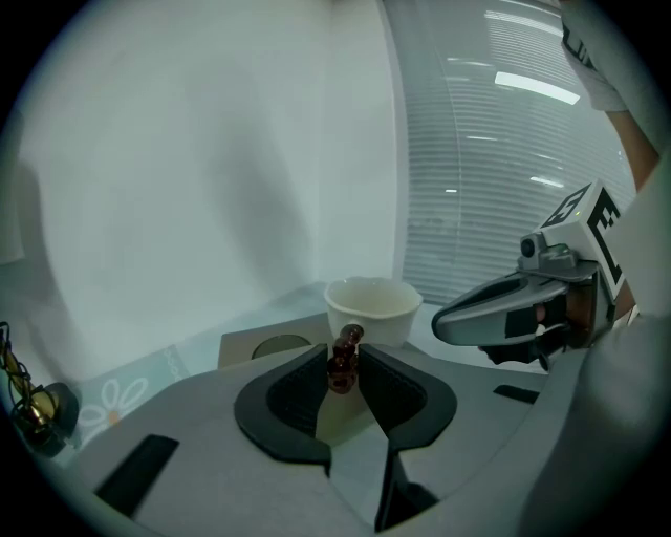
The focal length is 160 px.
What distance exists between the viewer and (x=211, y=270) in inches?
10.62

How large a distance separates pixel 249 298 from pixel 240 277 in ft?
0.19

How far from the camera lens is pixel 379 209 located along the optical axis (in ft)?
1.49

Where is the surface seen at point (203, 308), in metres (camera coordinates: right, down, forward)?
(-0.274, 0.083, 0.260)

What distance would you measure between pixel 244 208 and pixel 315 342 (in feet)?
1.04

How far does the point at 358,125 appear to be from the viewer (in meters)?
0.41

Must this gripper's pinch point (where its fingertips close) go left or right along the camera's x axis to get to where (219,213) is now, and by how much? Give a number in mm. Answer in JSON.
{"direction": "left", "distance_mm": 250}

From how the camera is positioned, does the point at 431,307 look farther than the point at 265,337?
Yes

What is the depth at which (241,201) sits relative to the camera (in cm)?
30.5

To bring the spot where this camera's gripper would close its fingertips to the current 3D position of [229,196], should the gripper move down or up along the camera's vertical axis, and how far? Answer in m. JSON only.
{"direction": "up", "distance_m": 0.204}

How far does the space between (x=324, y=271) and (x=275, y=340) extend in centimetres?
40.1

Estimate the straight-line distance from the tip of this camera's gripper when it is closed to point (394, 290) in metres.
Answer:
0.10

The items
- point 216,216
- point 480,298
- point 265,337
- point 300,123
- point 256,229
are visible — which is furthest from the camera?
point 300,123

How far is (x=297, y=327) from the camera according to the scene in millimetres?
236

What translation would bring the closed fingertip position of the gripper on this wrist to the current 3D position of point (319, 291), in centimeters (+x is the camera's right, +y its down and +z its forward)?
(-7.2, 2.2, 40.0)

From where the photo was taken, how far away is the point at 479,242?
1.176 ft

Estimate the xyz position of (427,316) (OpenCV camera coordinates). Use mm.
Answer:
(220, 120, 357)

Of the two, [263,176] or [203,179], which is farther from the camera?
[263,176]

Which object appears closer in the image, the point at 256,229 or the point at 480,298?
the point at 480,298

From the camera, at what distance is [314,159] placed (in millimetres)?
481

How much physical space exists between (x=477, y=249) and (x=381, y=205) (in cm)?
31.1

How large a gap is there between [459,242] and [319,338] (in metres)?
0.45

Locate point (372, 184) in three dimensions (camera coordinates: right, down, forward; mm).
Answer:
(103, -256, 443)

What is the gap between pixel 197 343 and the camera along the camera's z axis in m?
0.22

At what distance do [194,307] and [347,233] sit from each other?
0.46 meters

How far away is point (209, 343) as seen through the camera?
0.23 m

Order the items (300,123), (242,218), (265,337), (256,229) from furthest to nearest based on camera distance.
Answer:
1. (300,123)
2. (256,229)
3. (242,218)
4. (265,337)
